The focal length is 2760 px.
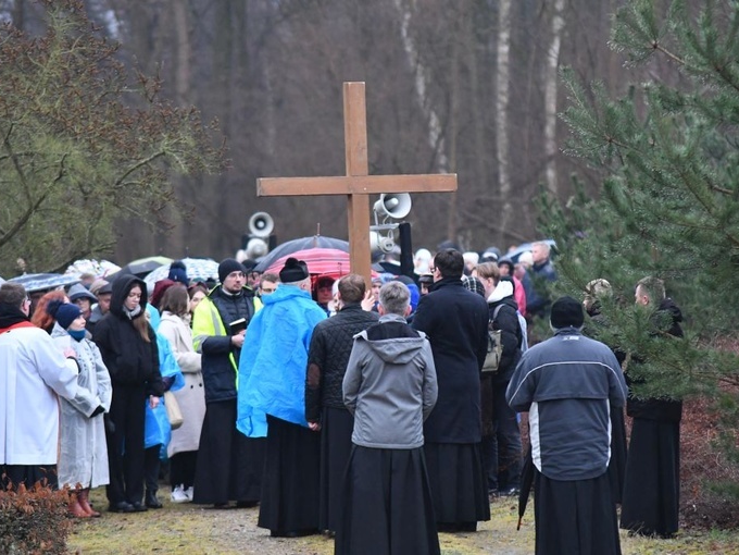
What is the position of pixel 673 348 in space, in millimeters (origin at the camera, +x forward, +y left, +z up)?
(16030, -1768, -414)

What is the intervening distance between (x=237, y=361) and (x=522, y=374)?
22.7 ft

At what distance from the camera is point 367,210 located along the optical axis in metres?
21.8

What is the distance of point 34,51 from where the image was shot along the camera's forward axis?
27963 mm

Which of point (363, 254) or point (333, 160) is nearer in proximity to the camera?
point (363, 254)

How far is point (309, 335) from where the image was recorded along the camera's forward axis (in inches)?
761

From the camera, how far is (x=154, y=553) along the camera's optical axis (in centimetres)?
1867

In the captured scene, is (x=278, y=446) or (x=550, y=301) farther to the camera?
(x=550, y=301)

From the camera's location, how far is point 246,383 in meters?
19.5

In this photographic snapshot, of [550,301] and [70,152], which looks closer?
[70,152]

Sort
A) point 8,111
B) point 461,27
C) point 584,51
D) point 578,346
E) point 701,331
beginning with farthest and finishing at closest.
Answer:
point 461,27, point 584,51, point 8,111, point 701,331, point 578,346

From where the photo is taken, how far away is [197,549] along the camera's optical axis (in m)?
18.9

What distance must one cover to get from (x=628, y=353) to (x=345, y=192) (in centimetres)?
516

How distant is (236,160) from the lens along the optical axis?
79640 millimetres

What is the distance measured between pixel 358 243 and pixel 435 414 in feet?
8.32

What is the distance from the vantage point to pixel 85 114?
28.4 m

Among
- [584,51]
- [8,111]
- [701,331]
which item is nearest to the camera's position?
[701,331]

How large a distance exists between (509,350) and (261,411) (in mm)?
3599

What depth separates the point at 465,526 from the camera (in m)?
20.1

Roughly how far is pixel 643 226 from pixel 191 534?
17.1 ft

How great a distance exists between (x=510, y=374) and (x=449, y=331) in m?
3.08

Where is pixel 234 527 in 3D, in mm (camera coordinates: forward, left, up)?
(20705, 1016, -1874)

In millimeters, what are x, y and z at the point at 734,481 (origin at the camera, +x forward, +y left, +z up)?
(18977, -2513, -1404)
